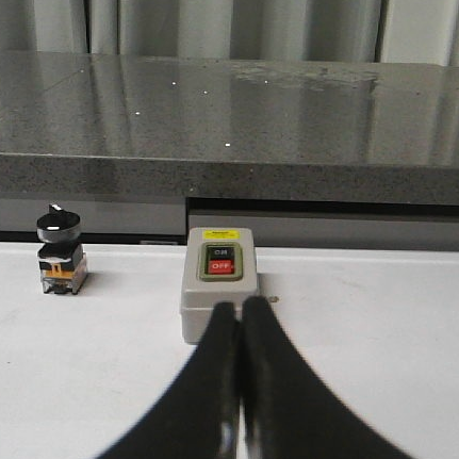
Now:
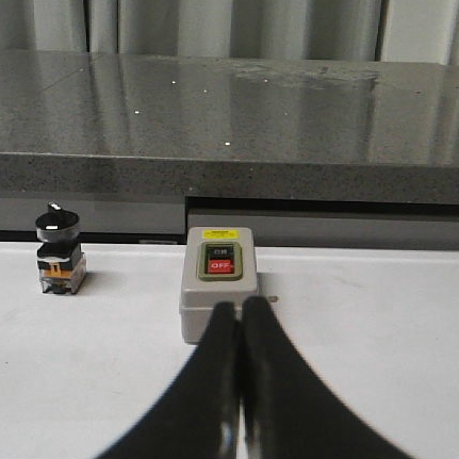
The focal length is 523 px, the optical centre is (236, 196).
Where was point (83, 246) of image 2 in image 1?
[84, 247]
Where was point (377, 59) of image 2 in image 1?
[377, 60]
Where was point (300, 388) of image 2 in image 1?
on the gripper
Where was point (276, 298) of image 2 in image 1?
[276, 299]
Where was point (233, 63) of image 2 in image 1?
[233, 64]
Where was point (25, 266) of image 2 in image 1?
[26, 267]
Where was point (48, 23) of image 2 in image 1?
[49, 25]
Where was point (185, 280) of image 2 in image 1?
[186, 281]
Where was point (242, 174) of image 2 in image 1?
[242, 174]
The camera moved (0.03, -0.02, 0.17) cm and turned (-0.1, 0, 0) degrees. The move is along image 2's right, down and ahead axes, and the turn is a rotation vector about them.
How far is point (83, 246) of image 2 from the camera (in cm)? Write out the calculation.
Same point in image 1: (84, 247)
Lens distortion: small
With the camera's turn undone = (84, 247) rotated by (0.1, 0, 0) degrees = (84, 246)
Shift in x = 84 - 83 = 1 px, too small to triangulate
Depth ~ 53.0 cm
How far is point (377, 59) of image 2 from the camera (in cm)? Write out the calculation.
Same point in image 1: (377, 60)
Lens distortion: small
With the camera's turn undone = (377, 60) rotated by (0.1, 0, 0) degrees = (377, 59)
Shift in x = 377 - 377 = 0 px, too small to triangulate
Depth ~ 112.2 cm
